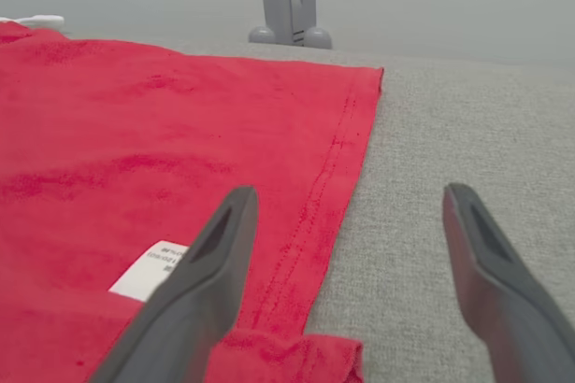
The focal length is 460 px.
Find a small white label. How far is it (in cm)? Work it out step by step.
Pixel: (141, 278)
Endpoints: (126, 296), (175, 244)
Span in pixels = sqrt((175 - 126)^2 + (296 - 244)^2) = 71 px
Physical span: about 2.3 cm
Depth = focal length * physical span / span in pixels = 460 * 2.3 / 71 = 14.9 cm
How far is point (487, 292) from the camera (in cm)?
8.0
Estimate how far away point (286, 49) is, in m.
0.33
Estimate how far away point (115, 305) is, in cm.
13.8
